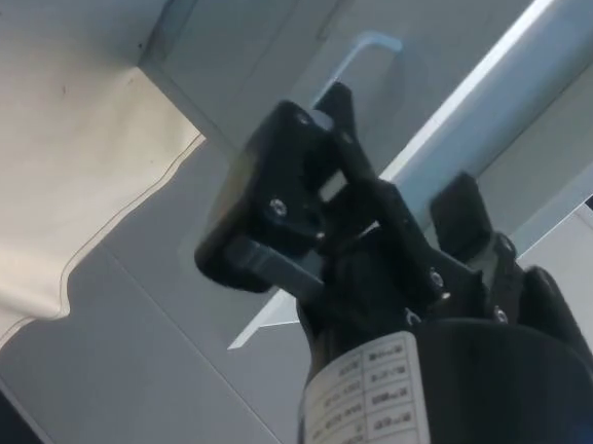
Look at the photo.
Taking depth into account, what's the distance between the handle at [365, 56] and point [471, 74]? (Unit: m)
About 0.05 metres.
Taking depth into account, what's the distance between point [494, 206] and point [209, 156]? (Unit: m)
About 1.01 metres.
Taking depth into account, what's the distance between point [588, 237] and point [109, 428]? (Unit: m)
About 1.09 metres.
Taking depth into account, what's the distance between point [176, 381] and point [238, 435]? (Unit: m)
About 0.18 metres.
